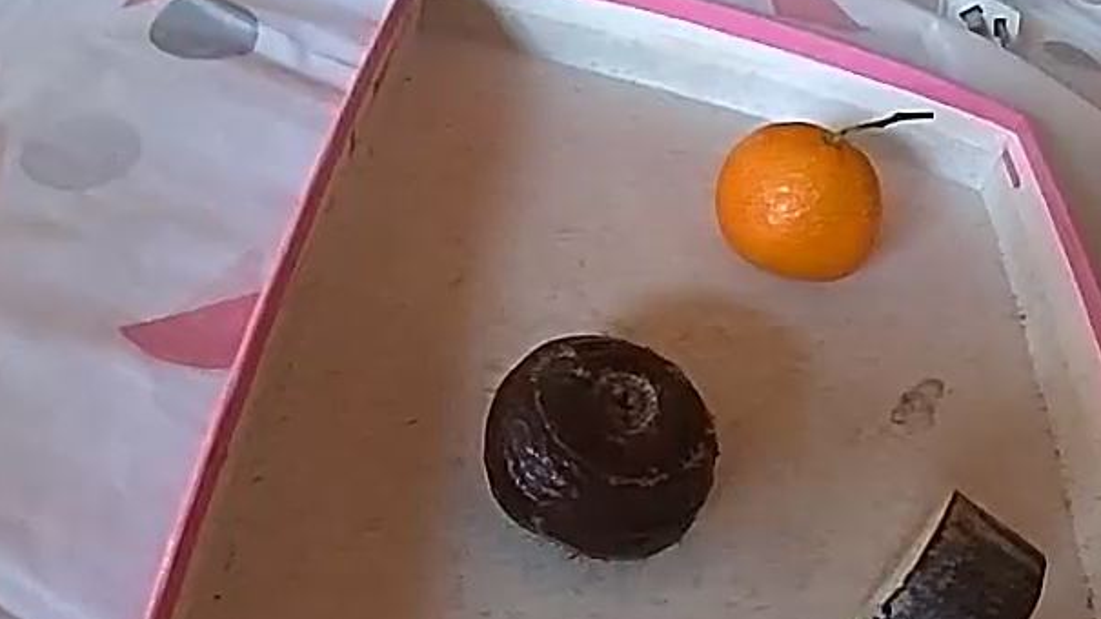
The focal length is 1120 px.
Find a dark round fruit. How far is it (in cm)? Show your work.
Location: (595, 448)
Edges: (494, 399), (708, 491)
Apparent size = √((708 − 494)² + (491 − 399)²) = 233 px
Physical size ≈ 4.1 cm
Distance = focal length × physical size ÷ apparent size = 1120 × 4.1 ÷ 233 = 19.7 cm
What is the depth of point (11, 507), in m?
0.188
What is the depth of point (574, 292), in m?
0.247
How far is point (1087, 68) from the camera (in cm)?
41.2
